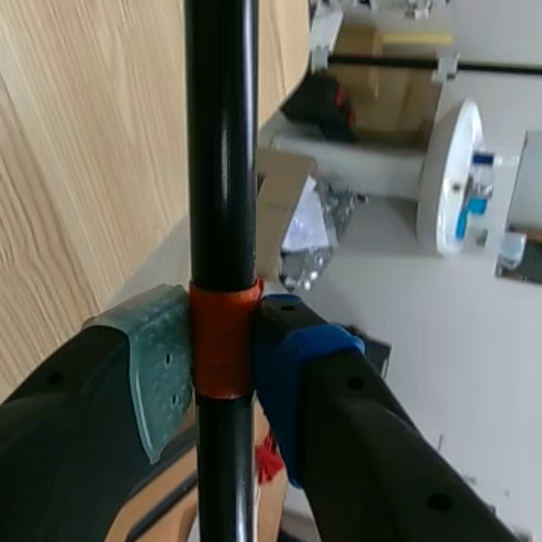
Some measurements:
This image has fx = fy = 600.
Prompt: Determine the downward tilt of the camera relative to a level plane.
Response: 23°

